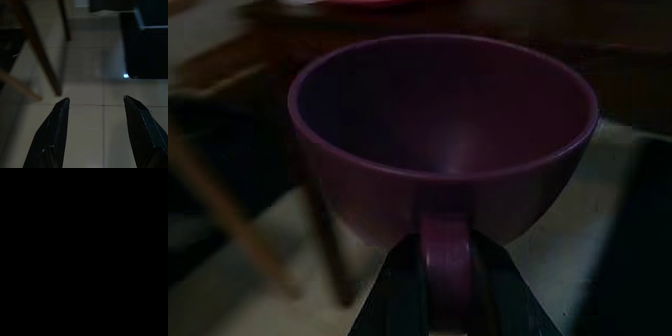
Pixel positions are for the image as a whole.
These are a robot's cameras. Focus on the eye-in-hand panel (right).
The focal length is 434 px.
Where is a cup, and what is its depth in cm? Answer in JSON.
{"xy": [443, 136], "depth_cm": 17.7}
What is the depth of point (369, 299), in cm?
8.2
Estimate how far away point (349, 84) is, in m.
0.143
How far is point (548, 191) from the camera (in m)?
0.109
